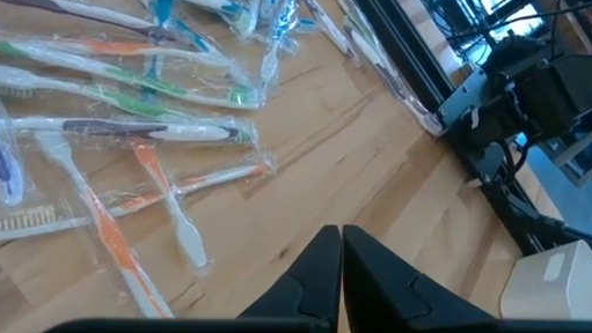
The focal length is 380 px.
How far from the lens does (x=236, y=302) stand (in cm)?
26.8

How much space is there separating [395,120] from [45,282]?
0.38 meters

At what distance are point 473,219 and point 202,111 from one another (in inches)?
14.77

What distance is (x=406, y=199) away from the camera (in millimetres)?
418

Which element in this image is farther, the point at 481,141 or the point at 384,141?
the point at 481,141

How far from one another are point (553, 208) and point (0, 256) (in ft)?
2.49

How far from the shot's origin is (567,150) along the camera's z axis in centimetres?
185.9

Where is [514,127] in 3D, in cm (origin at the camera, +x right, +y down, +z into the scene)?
(27.7, -4.9, 46.2)

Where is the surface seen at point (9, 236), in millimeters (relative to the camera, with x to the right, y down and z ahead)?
(-153, 38, 205)

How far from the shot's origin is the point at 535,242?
513 mm

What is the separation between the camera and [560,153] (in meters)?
1.90

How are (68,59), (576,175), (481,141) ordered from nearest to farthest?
(68,59), (481,141), (576,175)

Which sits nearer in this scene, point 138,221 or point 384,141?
point 138,221

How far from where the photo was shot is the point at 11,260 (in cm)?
20.6

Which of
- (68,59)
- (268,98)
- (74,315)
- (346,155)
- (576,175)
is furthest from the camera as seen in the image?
(576,175)

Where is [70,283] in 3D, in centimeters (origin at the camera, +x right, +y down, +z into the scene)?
(-12.9, 6.7, 21.7)

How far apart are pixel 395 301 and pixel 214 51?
309 mm

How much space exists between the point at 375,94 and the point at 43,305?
38.2 cm

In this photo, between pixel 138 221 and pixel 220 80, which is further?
pixel 220 80

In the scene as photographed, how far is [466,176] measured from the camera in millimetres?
513

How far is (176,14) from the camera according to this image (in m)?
0.32

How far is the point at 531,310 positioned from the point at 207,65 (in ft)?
1.43

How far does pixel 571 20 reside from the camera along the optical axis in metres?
1.44
